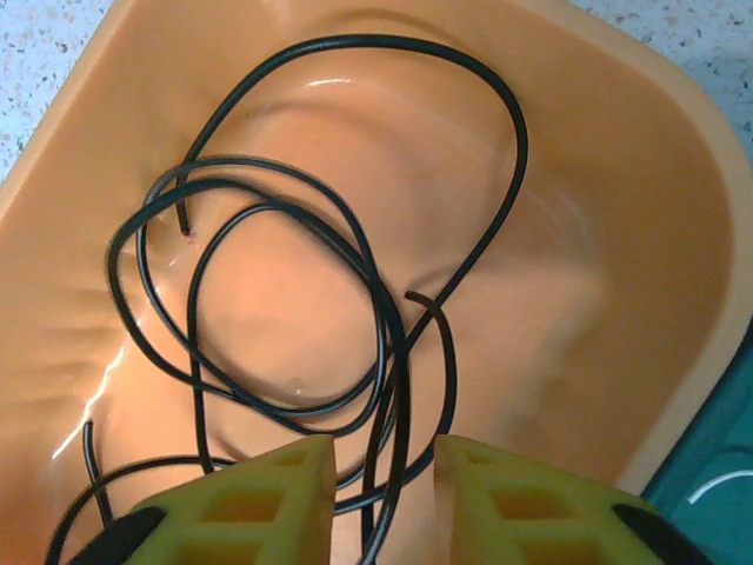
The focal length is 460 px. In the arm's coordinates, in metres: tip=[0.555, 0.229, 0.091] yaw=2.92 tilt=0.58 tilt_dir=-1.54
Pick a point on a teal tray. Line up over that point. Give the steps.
Teal tray: pixel (701, 487)
Spot straight below the gripper: (416, 405)
Offset right in the picture: about 0.089 m
Offset up in the picture: about -0.024 m
Picture right, in the arm's axes = (cos(yaw), sin(yaw)) = (cos(2.92), sin(2.92)) = (-0.976, 0.220)
Picture up, in the arm's axes = (-sin(yaw), cos(yaw)) = (-0.220, -0.976)
Move = offset right * picture right + offset up * picture up = 0.089 * (-0.976, 0.220) + (-0.024) * (-0.220, -0.976) = (-0.082, 0.043) m
Goal = tip + move = (0.555, 0.229) + (-0.082, 0.043) = (0.473, 0.272) m
Distance to move = sqrt((-0.082)^2 + 0.043^2) = 0.093 m
Lined up to begin with (within 0.02 m)? 0.093 >= 0.02, so no
